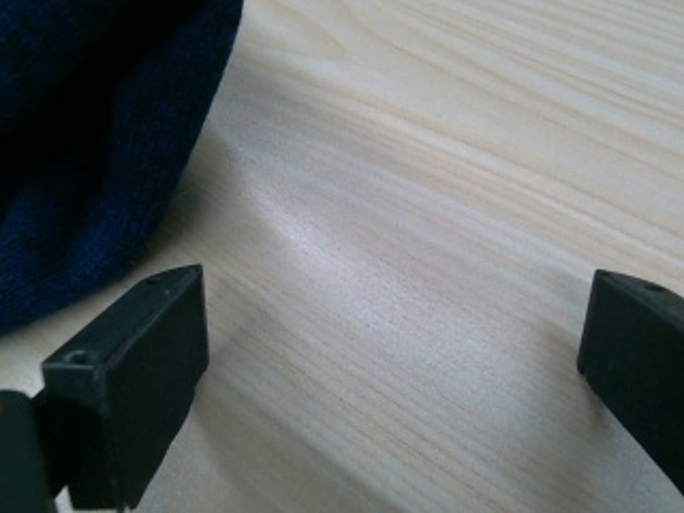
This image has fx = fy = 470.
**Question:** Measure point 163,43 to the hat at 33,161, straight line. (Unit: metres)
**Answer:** That's roughly 0.058 m.

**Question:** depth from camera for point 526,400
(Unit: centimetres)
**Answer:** Approximately 9.9 cm.

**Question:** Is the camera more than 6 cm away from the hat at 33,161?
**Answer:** yes

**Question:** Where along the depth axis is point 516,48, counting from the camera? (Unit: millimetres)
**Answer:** Roughly 152 mm from the viewpoint.

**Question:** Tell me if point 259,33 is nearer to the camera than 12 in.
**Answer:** yes

